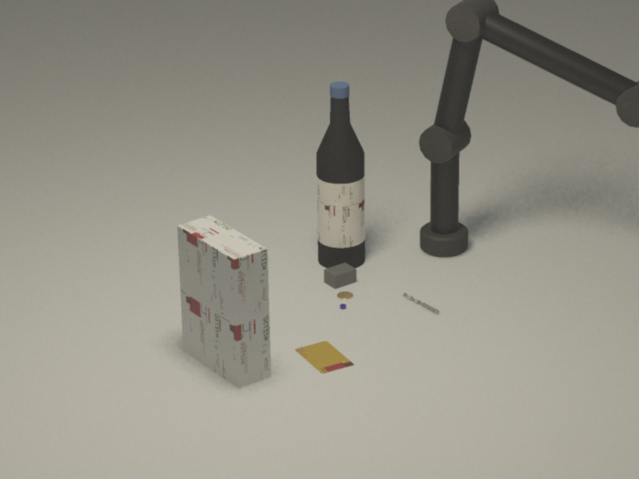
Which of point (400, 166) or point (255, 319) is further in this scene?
point (400, 166)

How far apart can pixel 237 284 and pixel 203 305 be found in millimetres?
106

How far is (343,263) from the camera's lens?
3353 millimetres

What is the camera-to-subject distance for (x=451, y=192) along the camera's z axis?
3.362 m

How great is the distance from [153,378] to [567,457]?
2.025 ft

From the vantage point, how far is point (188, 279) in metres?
3.049

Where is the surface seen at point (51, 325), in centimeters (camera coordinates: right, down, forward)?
(-40.6, 13.0, 320.3)

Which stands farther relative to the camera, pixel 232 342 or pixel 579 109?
pixel 579 109

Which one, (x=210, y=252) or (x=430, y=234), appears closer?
(x=210, y=252)

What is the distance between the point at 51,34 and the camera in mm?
4381

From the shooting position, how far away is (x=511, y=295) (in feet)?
10.725

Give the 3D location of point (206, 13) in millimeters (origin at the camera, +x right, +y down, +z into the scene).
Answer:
(-240, -481, 4488)

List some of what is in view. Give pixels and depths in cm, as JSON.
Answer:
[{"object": "card", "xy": [324, 357], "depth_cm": 309.6}]

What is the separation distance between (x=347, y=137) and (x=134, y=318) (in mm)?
433

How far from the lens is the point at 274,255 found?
11.197ft

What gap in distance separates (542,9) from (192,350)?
5.438 ft

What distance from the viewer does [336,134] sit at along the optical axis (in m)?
3.278

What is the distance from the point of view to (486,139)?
12.590ft
